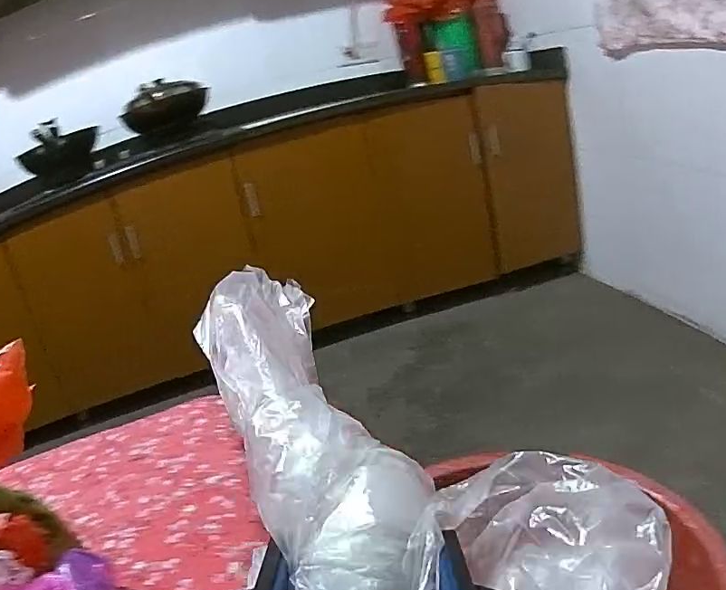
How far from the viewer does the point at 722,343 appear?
4.440 ft

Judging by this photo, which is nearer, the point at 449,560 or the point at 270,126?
the point at 449,560

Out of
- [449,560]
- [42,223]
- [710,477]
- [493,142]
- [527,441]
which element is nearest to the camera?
[449,560]

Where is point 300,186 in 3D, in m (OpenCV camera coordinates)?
(-0.184, -0.330, 1.658)

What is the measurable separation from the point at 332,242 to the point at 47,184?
1010mm

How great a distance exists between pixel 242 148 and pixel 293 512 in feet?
5.213

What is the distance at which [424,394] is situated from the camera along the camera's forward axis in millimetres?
1431

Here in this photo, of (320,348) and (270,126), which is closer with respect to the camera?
(270,126)

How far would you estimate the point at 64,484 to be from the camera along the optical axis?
0.468m

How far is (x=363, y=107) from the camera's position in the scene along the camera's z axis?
1640 mm

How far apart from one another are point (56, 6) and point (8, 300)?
1.189 meters

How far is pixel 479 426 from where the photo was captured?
4.105ft

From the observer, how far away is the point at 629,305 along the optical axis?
168.6 cm

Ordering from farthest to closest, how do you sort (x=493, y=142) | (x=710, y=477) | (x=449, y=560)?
(x=493, y=142) → (x=710, y=477) → (x=449, y=560)

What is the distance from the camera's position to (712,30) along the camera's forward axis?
1067 millimetres

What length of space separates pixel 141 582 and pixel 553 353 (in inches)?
53.67

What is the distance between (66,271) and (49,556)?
1405 millimetres

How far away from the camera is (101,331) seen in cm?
160.7

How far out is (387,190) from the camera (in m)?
1.729

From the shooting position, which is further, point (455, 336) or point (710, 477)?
point (455, 336)

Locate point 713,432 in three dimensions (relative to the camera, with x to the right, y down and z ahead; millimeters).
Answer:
(771, 263, 1021)

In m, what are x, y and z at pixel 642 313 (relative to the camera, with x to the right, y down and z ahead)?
(0.883, 0.026, 1.621)

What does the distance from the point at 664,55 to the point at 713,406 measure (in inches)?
37.19
